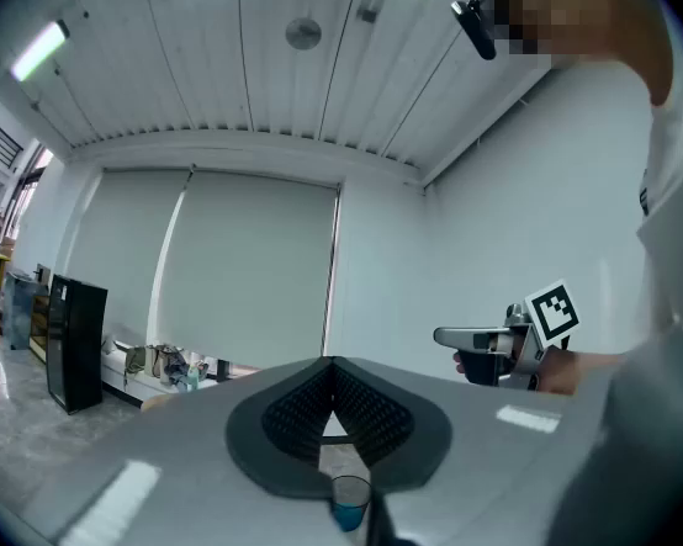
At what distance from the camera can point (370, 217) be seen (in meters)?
1.78

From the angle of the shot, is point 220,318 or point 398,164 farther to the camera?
point 398,164

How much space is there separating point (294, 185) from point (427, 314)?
1.94 meters

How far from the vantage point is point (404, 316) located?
1687mm

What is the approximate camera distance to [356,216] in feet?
5.74

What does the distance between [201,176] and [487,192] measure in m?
2.88

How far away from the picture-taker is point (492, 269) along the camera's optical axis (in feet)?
4.00

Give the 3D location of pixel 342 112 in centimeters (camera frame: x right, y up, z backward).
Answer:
(2.3, 147.3, -137.3)

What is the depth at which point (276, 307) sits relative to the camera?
161.6 cm

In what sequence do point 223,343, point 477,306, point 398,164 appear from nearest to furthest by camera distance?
point 477,306 → point 223,343 → point 398,164

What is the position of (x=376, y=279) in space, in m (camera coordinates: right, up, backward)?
(0.321, -0.057, -1.680)

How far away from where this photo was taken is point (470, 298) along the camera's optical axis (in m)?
1.40

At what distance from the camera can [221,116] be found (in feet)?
4.31

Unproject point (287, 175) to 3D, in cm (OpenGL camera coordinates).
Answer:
(-58.5, 107.6, -184.1)

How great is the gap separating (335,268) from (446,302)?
1106 millimetres

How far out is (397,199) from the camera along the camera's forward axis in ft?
6.28

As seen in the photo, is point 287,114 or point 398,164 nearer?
point 287,114

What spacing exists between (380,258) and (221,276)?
1511mm

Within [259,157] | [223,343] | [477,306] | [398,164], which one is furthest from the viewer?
[398,164]

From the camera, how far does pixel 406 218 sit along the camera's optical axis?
1.89 meters

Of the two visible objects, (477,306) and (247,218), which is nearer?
(477,306)

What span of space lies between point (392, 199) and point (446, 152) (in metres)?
0.74

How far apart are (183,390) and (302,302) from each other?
1.27m
